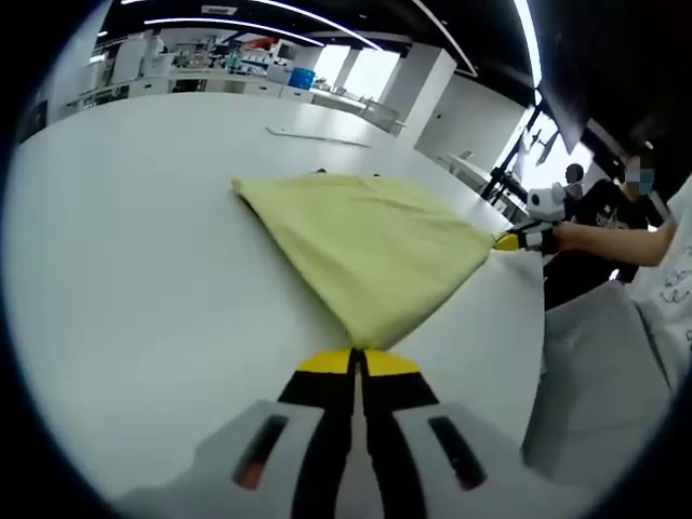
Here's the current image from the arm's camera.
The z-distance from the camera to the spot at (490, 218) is 58.0 centimeters.
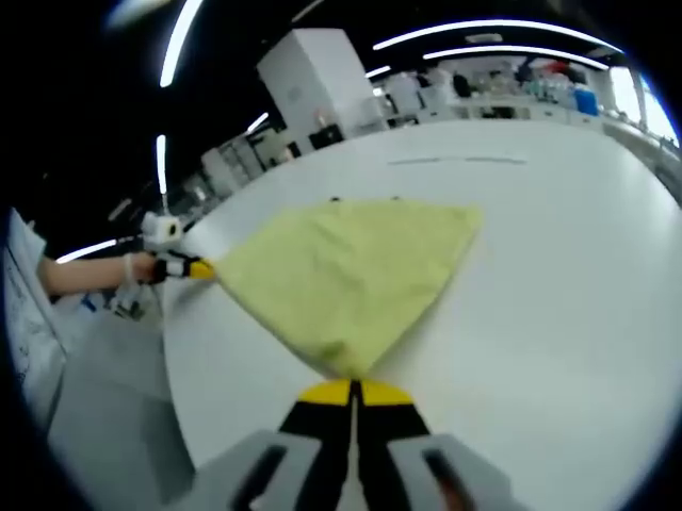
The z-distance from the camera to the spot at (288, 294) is 22.1 centimeters.
